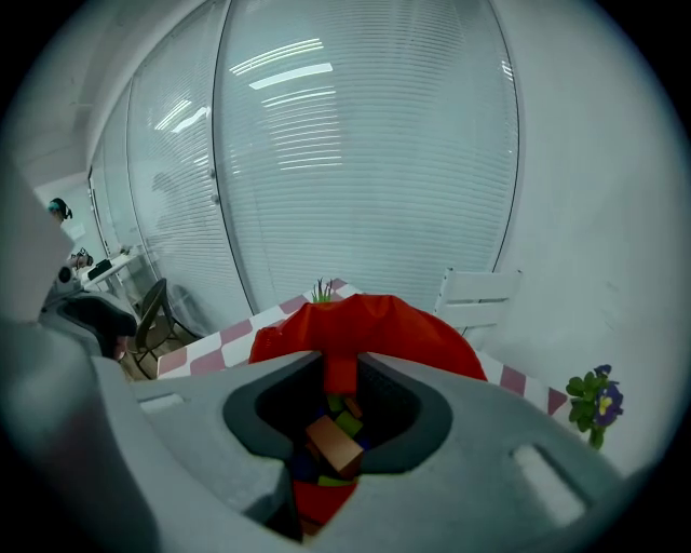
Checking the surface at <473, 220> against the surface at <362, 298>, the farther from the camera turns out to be the surface at <473, 220>.
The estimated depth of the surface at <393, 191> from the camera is 45.7 centimeters.
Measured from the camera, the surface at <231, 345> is 31.8 centimeters away.
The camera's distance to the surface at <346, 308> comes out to 15.2 centimeters.
